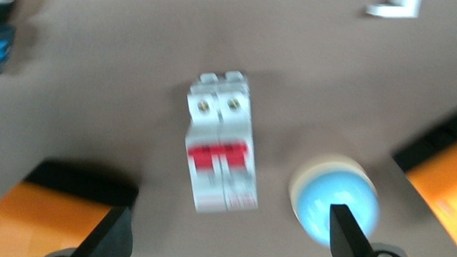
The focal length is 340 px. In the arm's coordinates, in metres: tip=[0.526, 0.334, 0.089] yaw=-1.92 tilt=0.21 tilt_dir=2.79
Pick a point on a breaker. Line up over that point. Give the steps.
Breaker: pixel (221, 143)
Going straight down, the gripper lands at: (232, 181)
Error right in the picture ≈ -0.005 m
Error up in the picture ≈ 0.024 m
Picture right, in the arm's axes = (cos(yaw), sin(yaw)) = (cos(-1.92), sin(-1.92)) = (-0.342, -0.940)
Picture up, in the arm's axes = (-sin(yaw), cos(yaw)) = (0.940, -0.342)
Move = error right · picture right + error up · picture up = -0.005 · (-0.342, -0.940) + 0.024 · (0.940, -0.342) = (0.024, -0.004) m
Target = tip + move = (0.526, 0.334) + (0.024, -0.004) = (0.550, 0.330) m
Length of the move = √(0.024² + (-0.004)²) = 0.024 m
Lined up before the move (within 0.02 m)? 0.024 ≥ 0.02, so no
